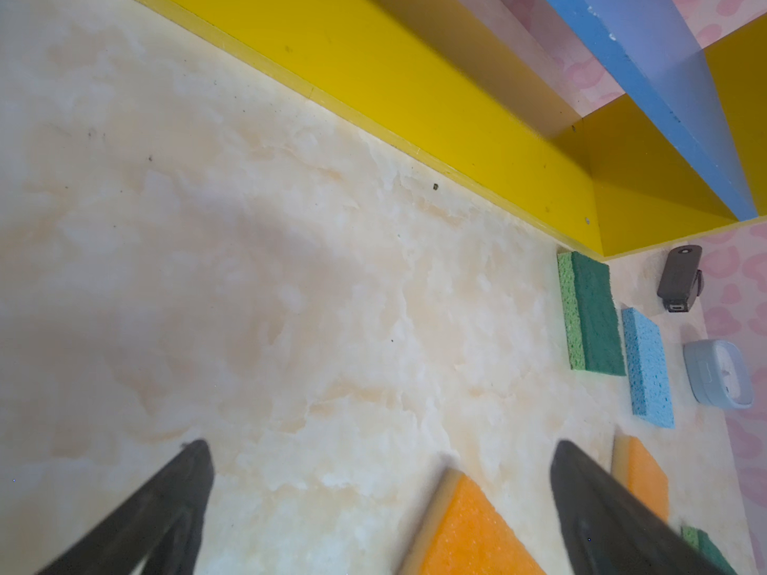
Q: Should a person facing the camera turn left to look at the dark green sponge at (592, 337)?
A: yes
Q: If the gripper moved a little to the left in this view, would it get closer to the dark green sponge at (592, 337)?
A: no
